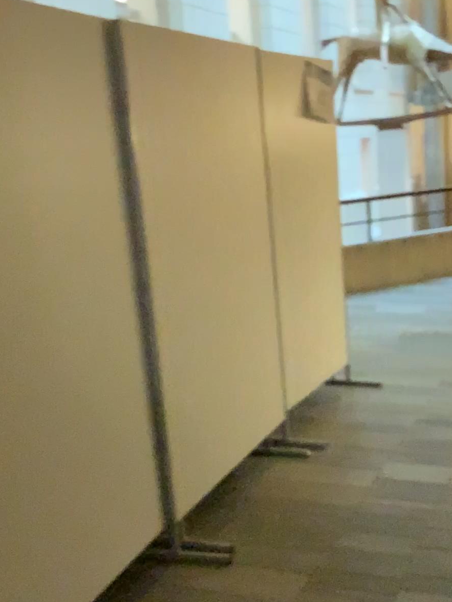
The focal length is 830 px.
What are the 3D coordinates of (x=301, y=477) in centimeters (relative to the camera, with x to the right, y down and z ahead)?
(34, 80, 373)

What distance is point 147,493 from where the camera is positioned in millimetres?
2975

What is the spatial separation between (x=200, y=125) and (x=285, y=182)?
1.04 meters

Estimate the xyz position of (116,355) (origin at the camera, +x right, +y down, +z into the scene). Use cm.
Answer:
(-37, 18, 277)

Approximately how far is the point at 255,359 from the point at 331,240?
4.23 feet

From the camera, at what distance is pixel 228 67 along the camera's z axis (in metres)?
3.62

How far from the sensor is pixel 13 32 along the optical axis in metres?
2.27

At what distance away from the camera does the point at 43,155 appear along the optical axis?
7.87 ft

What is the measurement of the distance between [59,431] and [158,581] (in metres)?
0.80

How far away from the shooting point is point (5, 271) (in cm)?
222

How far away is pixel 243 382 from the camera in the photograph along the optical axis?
3743 millimetres

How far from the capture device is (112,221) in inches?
109

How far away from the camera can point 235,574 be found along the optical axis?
2919 millimetres

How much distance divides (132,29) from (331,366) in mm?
2616

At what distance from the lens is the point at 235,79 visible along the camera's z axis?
371cm

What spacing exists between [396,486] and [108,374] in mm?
1507

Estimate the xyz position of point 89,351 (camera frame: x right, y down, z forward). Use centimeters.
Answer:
(-43, 16, 261)

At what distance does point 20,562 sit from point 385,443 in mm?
2245
